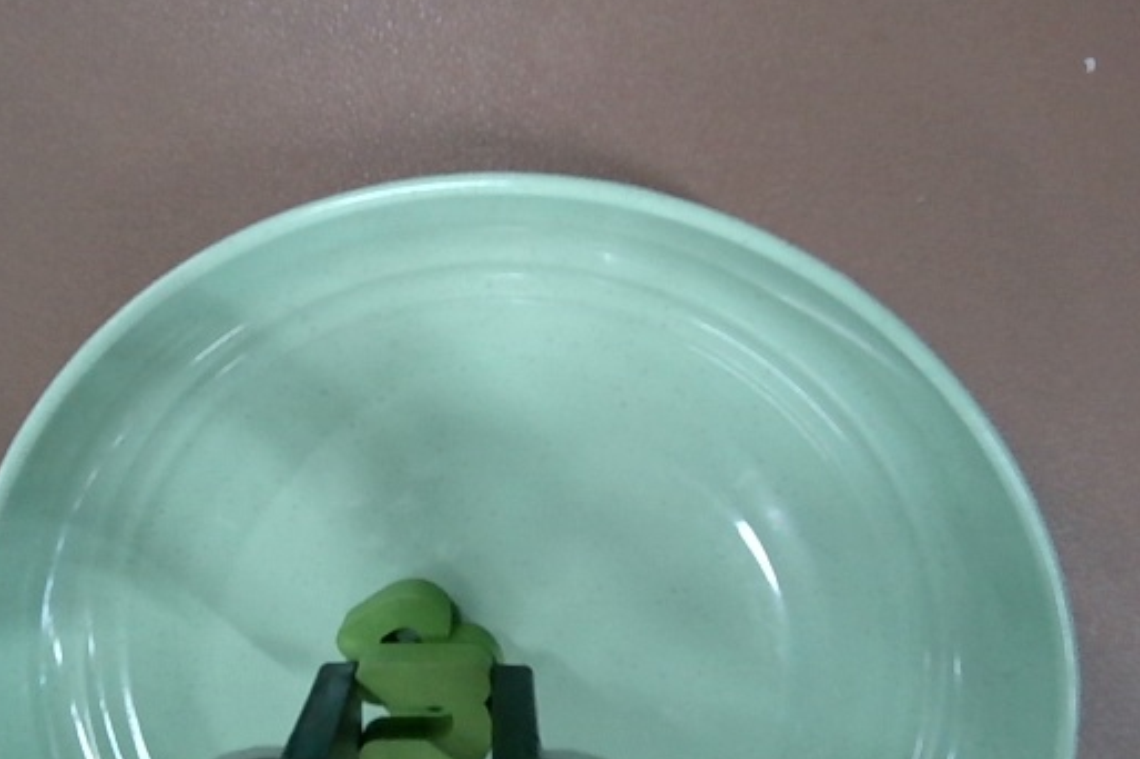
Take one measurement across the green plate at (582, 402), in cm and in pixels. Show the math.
Physical span ≈ 17.9 cm
Opposite edges: (3, 466), (1064, 597)
Span in pixels = √((1064 - 3)² + (597 - 466)²) = 1069 px
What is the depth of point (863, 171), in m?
0.155
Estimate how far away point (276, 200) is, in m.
0.162
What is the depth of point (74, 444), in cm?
15.3
